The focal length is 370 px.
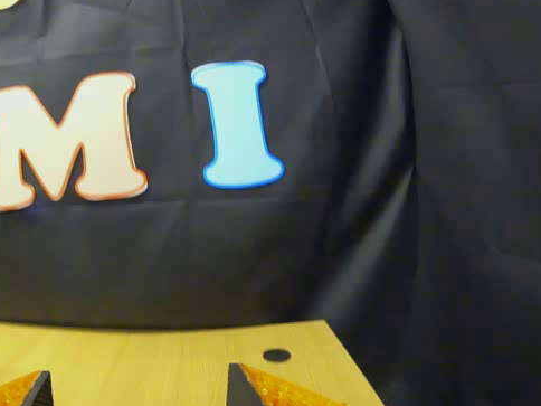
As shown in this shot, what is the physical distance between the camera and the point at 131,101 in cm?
73.2

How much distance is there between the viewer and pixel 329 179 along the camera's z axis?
2.850 feet

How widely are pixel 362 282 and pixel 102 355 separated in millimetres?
693

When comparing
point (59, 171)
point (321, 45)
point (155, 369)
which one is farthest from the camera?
point (321, 45)

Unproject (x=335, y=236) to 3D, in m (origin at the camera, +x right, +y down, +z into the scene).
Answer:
(0.171, 0.092, 0.903)

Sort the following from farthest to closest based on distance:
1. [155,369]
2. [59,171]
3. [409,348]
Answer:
[409,348] > [59,171] > [155,369]

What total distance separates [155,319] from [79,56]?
74.7 cm

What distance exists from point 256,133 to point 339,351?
57.6 centimetres

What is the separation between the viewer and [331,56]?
86.4 cm

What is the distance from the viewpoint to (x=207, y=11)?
77.7cm

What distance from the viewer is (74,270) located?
711mm

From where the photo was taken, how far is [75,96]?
2.254ft

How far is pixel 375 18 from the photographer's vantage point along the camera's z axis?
2.974 ft

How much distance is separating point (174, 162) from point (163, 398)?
55.2 centimetres

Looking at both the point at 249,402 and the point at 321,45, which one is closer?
the point at 249,402

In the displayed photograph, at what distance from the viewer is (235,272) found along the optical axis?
2.691ft

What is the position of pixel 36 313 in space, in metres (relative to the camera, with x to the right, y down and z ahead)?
(-0.551, 0.315, 0.689)

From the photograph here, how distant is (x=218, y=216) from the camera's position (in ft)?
2.619

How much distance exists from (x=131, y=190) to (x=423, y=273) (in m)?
0.824

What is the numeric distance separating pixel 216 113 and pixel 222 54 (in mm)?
175

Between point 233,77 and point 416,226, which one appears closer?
point 233,77

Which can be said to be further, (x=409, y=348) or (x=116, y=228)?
(x=409, y=348)

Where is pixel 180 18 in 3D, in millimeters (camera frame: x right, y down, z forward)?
(-177, -521, 759)
